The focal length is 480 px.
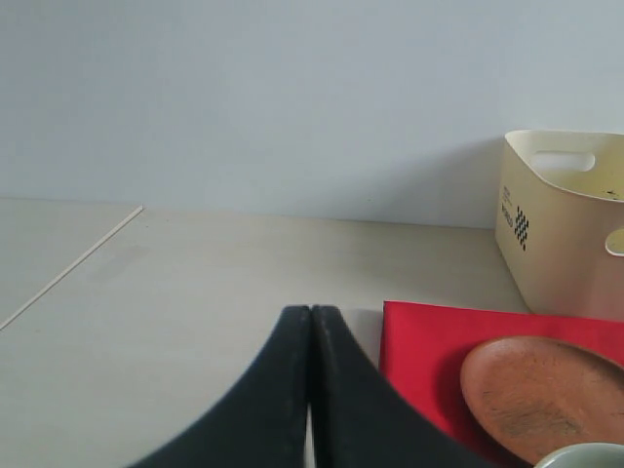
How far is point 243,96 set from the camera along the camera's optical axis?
667 millimetres

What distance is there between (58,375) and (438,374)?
0.329 metres

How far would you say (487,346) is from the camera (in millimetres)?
430

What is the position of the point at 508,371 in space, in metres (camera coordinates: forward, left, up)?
(0.412, -0.169, -0.136)

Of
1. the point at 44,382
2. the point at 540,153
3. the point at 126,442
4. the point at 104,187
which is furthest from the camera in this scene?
the point at 104,187

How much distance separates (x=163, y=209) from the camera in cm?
75.2

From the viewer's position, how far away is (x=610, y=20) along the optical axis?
560mm

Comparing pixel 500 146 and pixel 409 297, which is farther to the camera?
pixel 500 146

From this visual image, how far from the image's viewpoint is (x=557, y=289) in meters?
0.482

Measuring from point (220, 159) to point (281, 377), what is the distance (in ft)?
2.130

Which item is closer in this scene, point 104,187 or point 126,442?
point 126,442

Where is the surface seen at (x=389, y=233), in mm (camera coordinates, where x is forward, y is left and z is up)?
(681, -113, -30)

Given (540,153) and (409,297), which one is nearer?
(409,297)

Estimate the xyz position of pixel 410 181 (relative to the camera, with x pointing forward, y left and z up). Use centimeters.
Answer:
(68.0, -14.3, 4.3)

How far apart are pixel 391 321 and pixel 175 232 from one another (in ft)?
1.145

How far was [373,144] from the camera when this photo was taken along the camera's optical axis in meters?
0.666

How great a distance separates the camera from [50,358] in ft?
1.458

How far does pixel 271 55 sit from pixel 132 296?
35.1cm

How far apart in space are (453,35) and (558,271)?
306 millimetres

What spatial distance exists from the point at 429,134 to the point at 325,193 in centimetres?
16.9

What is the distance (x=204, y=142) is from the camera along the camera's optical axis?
70.3cm

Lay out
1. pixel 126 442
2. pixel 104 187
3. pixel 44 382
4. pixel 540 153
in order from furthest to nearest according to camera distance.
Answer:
1. pixel 104 187
2. pixel 540 153
3. pixel 44 382
4. pixel 126 442

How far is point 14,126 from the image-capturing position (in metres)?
0.732
